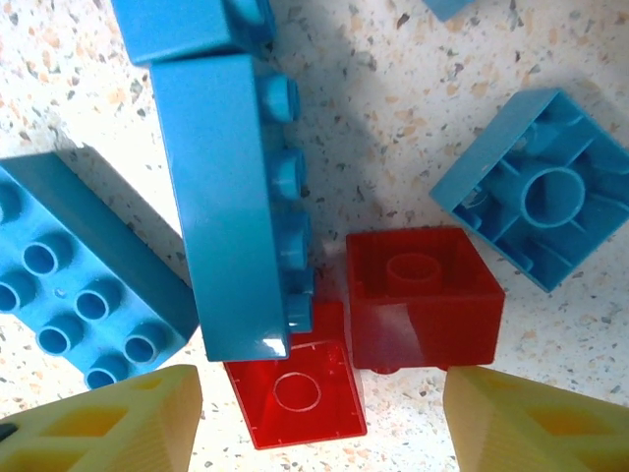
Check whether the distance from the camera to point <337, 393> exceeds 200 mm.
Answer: Nope.
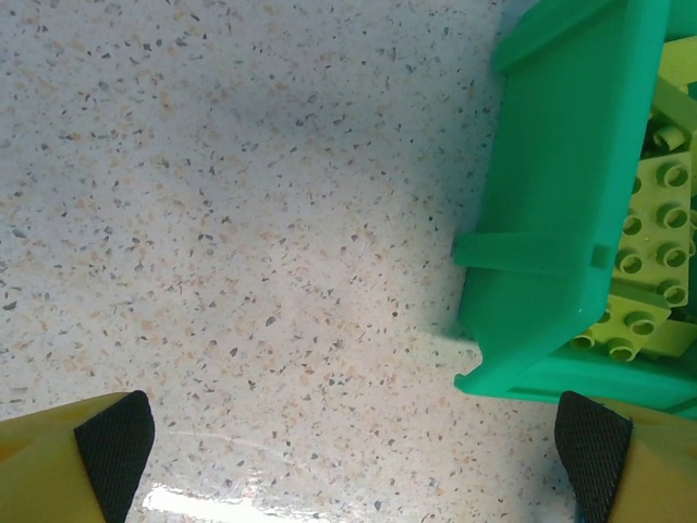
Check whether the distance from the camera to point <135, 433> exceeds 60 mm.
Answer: Yep.
